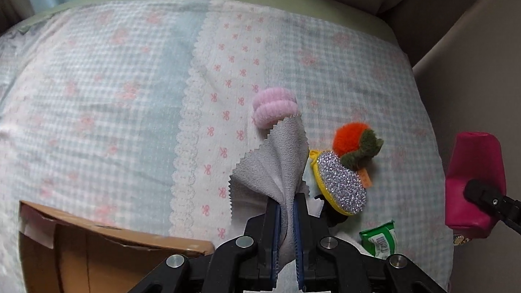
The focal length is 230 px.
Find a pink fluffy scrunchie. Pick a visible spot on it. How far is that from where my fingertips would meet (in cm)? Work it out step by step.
Where the fingertips would meet: at (286, 201), depth ≈ 13.1 cm
Pink fluffy scrunchie: at (274, 107), depth ≈ 32.6 cm
Ahead = object depth - fingertip depth = 32.6 - 13.1 = 19.5 cm
Right of the fingertips ≈ -1.8 cm
Down from the fingertips ≈ -8.6 cm
Straight-line distance = √(ahead² + right² + down²) = √(19.5² + (-1.8)² + (-8.6)²) = 21.4 cm
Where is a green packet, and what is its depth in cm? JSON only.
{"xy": [379, 240], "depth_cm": 30.0}
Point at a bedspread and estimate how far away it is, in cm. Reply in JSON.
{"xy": [105, 102], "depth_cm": 30.6}
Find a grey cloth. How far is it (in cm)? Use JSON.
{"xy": [276, 163], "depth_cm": 11.8}
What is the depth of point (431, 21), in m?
0.53
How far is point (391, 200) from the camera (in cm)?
37.1
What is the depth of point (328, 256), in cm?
6.8
